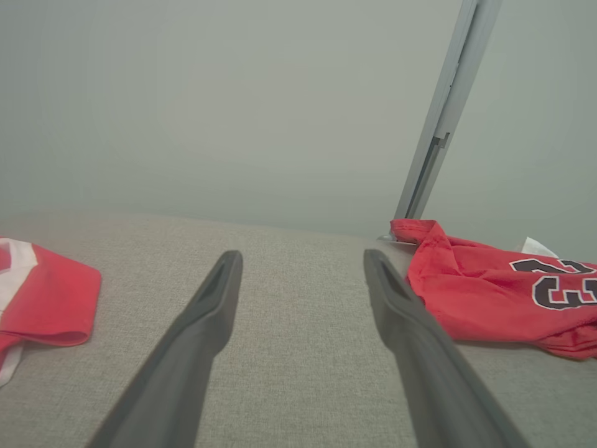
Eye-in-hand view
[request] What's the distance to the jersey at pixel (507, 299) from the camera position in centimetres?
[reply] 30
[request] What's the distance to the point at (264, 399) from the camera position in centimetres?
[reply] 19
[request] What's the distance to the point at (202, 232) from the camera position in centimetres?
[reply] 38
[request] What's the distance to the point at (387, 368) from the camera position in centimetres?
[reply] 23
